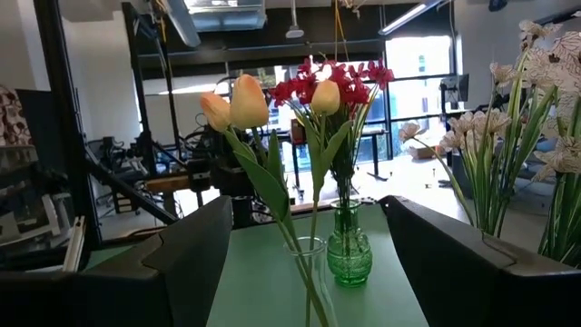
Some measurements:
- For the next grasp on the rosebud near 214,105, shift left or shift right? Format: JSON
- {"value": "left"}
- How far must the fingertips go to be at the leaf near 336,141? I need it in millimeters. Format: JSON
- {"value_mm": 241}
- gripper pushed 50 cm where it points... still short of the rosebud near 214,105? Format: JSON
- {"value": false}
